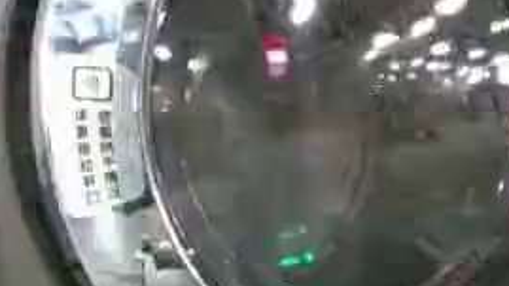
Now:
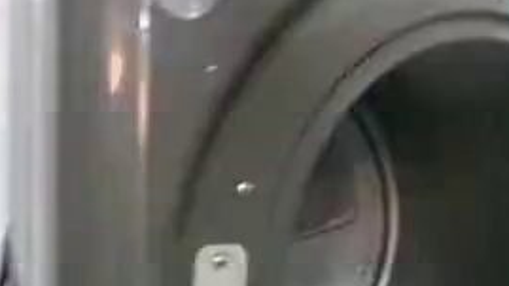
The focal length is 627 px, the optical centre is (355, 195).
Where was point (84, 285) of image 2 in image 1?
out of view
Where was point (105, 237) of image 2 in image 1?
out of view
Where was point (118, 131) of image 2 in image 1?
out of view
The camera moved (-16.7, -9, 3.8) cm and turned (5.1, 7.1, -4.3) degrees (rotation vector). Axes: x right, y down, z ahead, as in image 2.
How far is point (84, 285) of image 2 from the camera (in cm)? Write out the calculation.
In image 1: out of view, so can't triangulate
Depth ≈ 32.1 cm
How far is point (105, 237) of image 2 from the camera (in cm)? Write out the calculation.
In image 1: out of view, so can't triangulate
Depth ≈ 32.2 cm
